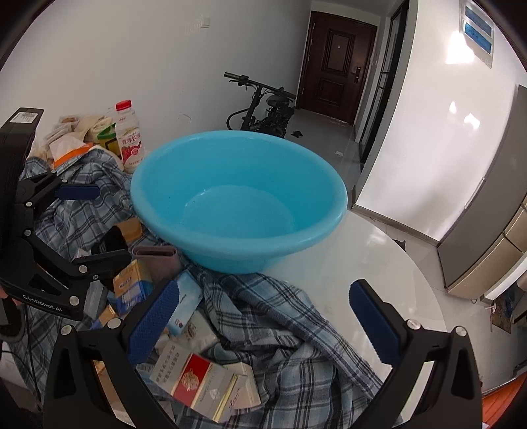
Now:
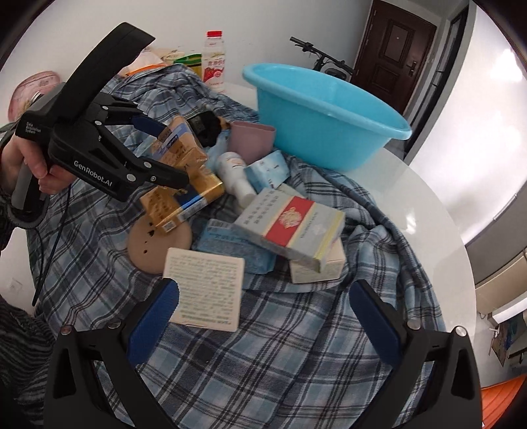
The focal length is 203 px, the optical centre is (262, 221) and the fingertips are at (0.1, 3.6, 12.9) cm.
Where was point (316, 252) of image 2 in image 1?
[214, 415]
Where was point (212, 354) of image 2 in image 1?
out of view
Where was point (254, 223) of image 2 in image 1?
[163, 381]
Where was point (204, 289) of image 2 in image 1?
out of view
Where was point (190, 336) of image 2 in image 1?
out of view
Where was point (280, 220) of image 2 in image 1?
[182, 382]
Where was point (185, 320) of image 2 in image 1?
out of view
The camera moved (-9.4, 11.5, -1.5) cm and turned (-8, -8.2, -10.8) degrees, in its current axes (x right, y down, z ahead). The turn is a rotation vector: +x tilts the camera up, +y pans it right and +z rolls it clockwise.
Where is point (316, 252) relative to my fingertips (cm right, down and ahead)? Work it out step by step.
Match in image 1: (214, 415)
Lens distortion: too large to triangulate
Depth by eye ≈ 15.2 cm
Right of the camera ≈ 4.2 cm
Down from the camera ≈ 2.4 cm
From the fingertips = (right, down, depth) - fingertips = (4.2, 2.4, 15.2) - (0.1, 3.6, 12.9) = (4.1, -1.2, 2.3) cm
If I closed now, would that point be between the fingertips? no
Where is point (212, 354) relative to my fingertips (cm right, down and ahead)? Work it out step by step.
Match in image 1: out of view, so can't triangulate
Depth by eye ≈ 15.9 cm
Right of the camera ≈ -4.7 cm
Down from the camera ≈ 12.7 cm
From the fingertips = (right, down, depth) - fingertips = (-4.7, 12.7, 15.9) - (0.1, 3.6, 12.9) = (-4.8, 9.1, 3.0) cm
If I closed now, would that point be between the fingertips? no
